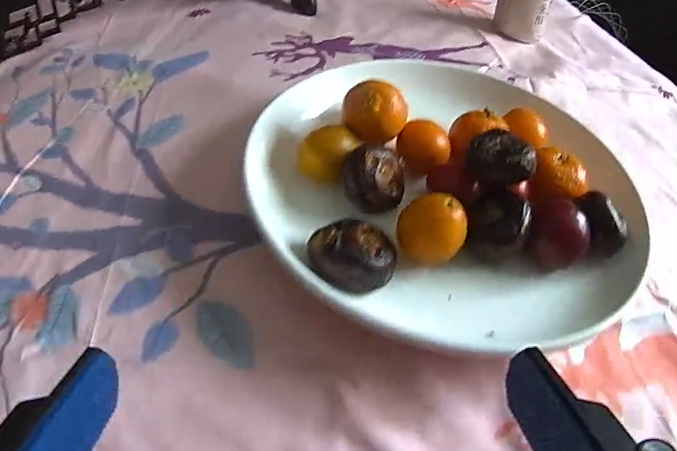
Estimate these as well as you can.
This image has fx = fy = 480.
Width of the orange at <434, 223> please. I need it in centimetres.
That'd be about 3.7cm.

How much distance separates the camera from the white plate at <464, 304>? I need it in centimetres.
It's 23.7cm away.

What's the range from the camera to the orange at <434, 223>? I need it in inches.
Looks like 9.3in.

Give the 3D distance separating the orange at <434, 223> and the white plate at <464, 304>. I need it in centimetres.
The distance is about 4.6cm.

